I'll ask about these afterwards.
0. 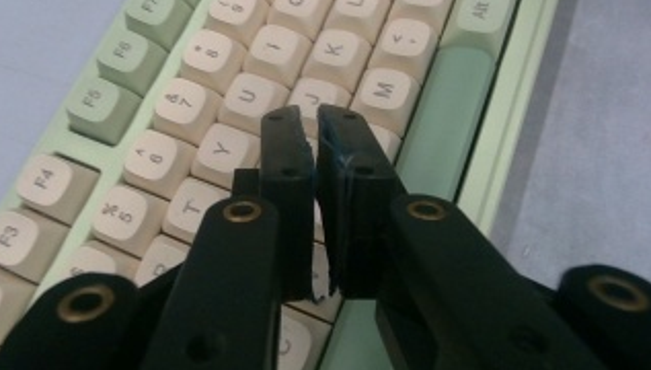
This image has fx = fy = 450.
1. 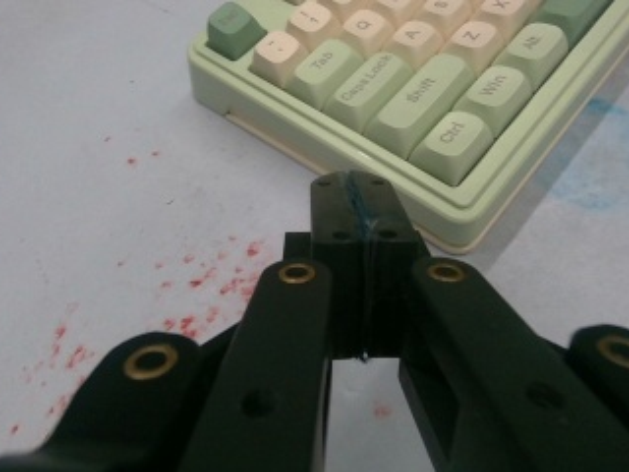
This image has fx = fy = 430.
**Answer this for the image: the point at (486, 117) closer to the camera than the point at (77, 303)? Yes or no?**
yes

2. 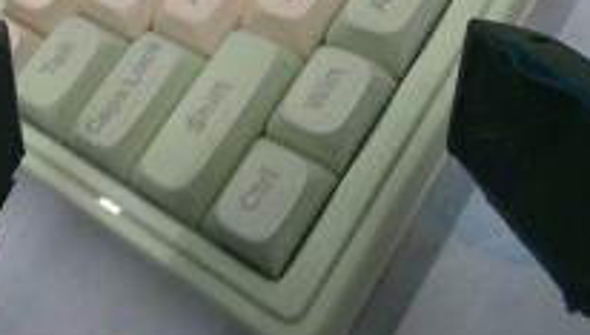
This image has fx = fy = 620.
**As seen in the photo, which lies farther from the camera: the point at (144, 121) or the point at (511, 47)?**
the point at (144, 121)

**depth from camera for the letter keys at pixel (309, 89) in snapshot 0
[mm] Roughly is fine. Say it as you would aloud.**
one hundred thirty-three millimetres

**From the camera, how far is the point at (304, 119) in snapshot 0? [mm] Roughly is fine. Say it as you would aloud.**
one hundred thirty millimetres

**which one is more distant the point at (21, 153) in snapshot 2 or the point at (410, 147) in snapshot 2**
the point at (410, 147) in snapshot 2

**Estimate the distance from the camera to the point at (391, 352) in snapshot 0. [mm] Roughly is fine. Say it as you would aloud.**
eighty-two millimetres

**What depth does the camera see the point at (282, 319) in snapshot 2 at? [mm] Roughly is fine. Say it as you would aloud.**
one hundred seventeen millimetres

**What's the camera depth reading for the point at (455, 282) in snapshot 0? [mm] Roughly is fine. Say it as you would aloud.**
sixty-four millimetres

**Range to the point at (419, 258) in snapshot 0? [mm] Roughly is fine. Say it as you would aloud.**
sixty-nine millimetres

